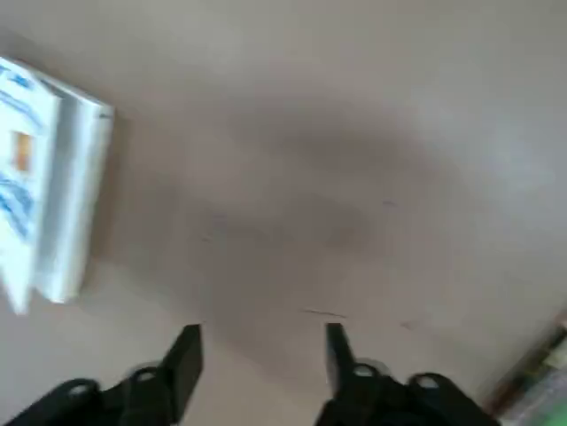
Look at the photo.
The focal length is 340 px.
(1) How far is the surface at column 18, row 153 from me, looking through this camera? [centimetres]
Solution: About 35.8 cm
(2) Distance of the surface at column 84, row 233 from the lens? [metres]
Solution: About 0.391 m
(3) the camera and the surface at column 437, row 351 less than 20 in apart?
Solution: Yep
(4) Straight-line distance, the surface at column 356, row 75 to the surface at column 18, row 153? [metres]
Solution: About 0.352 m
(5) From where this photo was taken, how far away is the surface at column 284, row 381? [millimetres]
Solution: About 330 mm
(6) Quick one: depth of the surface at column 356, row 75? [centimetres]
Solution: About 25.7 cm
